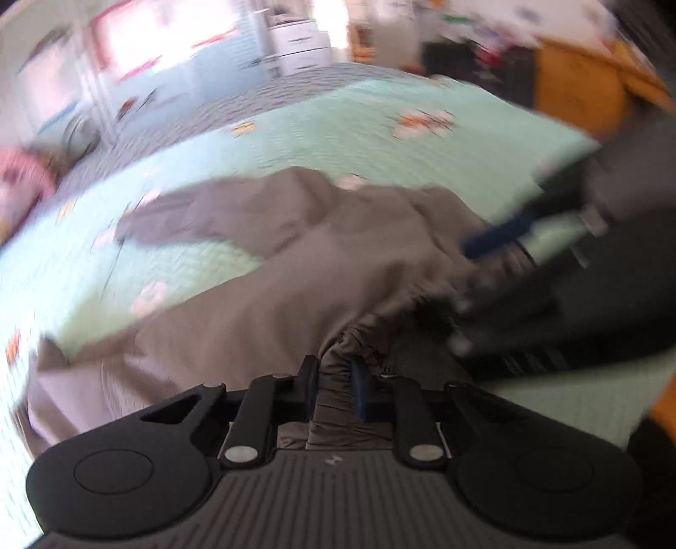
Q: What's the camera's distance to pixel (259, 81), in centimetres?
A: 196.2 centimetres
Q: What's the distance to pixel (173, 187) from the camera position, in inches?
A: 20.3 inches
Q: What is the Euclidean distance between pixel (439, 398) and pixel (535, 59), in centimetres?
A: 153.9 centimetres
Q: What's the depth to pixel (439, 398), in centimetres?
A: 8.6 centimetres
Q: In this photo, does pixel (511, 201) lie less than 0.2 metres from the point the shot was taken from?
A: no
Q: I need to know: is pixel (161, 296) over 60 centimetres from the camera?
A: no
